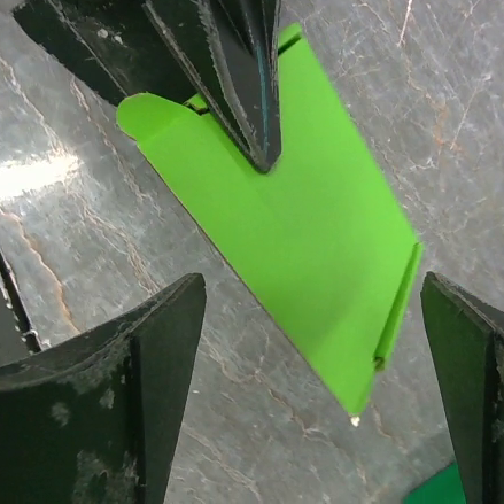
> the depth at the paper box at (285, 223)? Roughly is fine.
about 16 cm
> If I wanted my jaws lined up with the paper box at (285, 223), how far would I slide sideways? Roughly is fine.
left by 1 cm
